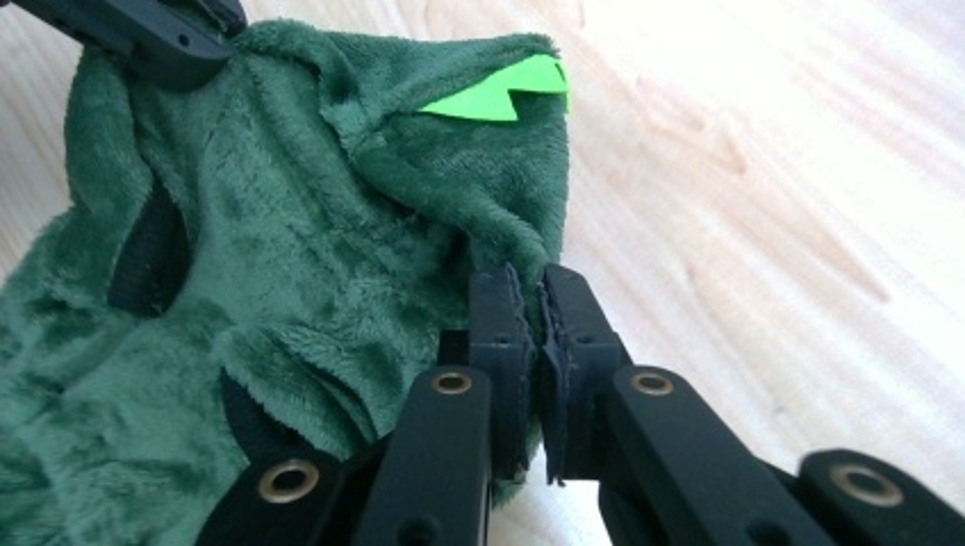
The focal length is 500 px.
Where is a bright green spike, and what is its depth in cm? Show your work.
Position in the image: (501, 96)
Opposite edges: (434, 114), (565, 76)
Size in pixels = sqrt((565 - 434)**2 + (114 - 76)**2) = 136 px
Real size ~ 3.3 cm
Depth = focal length * real size / size in pixels = 500 * 3.3 / 136 = 12.1 cm
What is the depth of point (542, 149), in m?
0.108
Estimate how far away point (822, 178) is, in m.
0.204
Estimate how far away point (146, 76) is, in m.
0.119
